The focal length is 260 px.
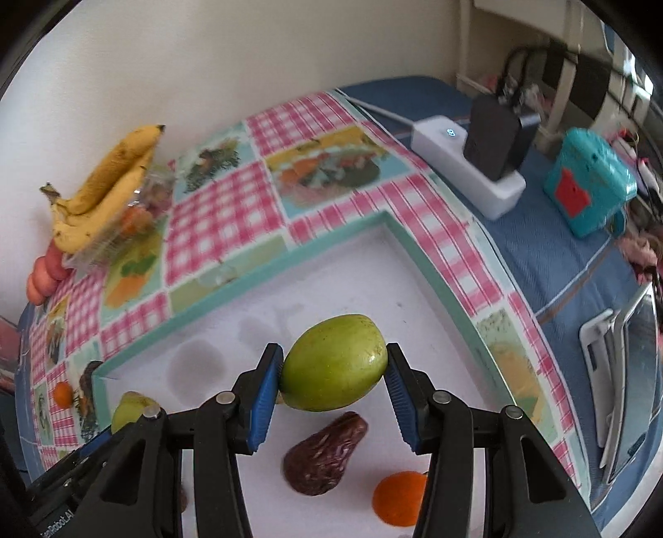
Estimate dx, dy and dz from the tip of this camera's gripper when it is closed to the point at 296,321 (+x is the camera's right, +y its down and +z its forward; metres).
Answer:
(-0.023, -0.012, 0.037)

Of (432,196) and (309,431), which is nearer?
(309,431)

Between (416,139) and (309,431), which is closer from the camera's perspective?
(309,431)

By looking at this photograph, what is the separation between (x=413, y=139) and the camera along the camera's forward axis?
21.0 centimetres

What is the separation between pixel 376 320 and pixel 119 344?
0.800ft

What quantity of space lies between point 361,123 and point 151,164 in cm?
24.9

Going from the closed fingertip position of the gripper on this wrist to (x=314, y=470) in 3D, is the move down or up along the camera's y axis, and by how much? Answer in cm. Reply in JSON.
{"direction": "down", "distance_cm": 5.7}

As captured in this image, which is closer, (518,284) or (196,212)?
(518,284)

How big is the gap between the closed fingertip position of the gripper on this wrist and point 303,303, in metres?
0.05

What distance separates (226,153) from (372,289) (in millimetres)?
257

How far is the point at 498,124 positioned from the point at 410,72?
0.31 metres

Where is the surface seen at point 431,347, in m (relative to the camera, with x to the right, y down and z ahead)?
(0.062, 0.039, 0.144)

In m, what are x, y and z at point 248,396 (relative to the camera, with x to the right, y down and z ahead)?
(-0.029, 0.039, 0.079)

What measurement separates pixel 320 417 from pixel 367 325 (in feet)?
0.25

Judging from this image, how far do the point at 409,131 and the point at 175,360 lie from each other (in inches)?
12.50

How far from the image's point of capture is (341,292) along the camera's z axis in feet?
0.55

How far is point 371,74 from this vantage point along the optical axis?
29.9cm

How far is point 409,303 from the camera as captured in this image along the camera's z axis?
6.21 inches

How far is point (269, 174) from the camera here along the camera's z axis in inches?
9.23

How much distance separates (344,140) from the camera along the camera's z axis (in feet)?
0.80

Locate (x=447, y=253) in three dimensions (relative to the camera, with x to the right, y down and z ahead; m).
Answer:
(0.084, -0.022, 0.168)

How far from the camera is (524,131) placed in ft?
0.35

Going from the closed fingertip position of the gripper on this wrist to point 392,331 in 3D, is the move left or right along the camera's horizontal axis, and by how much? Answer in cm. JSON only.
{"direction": "right", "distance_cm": 3.7}

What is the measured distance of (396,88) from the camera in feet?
0.95

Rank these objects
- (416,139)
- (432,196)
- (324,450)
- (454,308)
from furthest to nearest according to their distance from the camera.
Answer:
(416,139)
(432,196)
(454,308)
(324,450)

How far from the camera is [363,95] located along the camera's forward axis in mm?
285

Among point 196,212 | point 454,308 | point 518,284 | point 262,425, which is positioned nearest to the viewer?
point 262,425
